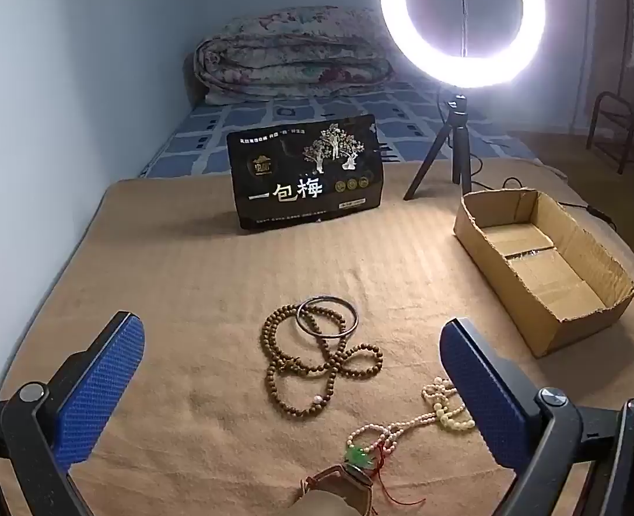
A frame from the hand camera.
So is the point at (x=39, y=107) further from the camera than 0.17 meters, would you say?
yep
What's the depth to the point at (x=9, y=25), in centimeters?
The point at (x=9, y=25) sits about 28.0 centimeters away.
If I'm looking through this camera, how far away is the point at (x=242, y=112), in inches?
42.4 inches.
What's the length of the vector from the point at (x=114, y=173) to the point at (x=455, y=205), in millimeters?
The distance is about 683 millimeters.
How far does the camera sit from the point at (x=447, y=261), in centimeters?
Approximately 48.7 centimeters.
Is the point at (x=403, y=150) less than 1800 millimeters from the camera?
yep
